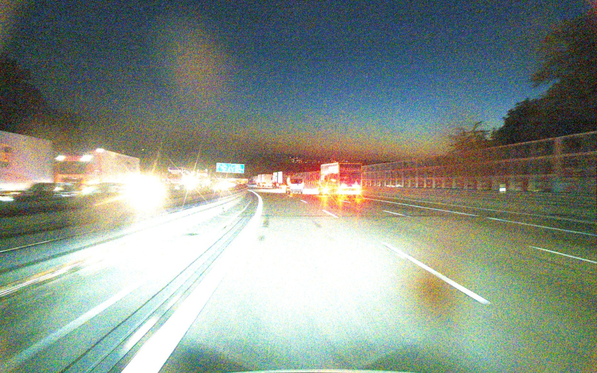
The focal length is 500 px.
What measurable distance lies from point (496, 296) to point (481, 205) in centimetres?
3149

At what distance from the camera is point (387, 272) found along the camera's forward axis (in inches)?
361

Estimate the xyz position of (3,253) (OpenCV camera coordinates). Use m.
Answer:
(-2.83, 0.63, 4.73)

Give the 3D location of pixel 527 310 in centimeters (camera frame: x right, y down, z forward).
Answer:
(284, 153, 637)

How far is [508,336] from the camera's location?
5273 millimetres

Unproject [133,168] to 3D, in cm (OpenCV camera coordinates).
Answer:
(-1743, -144, 5164)

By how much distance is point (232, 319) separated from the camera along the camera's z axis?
590 centimetres

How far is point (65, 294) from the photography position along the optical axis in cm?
639

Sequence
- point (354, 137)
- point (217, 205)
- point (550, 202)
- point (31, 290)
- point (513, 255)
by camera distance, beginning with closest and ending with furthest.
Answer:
point (31, 290), point (513, 255), point (217, 205), point (550, 202), point (354, 137)

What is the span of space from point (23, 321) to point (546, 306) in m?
6.24

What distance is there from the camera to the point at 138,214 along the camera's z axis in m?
9.21

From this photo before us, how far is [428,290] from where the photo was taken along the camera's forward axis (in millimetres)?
7669

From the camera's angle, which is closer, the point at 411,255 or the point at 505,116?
the point at 411,255

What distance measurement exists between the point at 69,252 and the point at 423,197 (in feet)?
144

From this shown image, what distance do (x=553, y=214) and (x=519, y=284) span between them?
21.7 meters

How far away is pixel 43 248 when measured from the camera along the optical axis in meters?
5.48

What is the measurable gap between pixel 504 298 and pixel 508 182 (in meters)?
30.4

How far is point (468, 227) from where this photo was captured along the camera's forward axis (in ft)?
64.5

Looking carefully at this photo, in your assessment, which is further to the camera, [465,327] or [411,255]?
[411,255]

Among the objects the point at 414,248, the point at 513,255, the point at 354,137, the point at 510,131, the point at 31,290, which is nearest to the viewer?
the point at 31,290

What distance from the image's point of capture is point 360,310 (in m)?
6.31

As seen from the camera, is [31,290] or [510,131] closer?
[31,290]

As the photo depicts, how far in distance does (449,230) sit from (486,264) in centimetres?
846
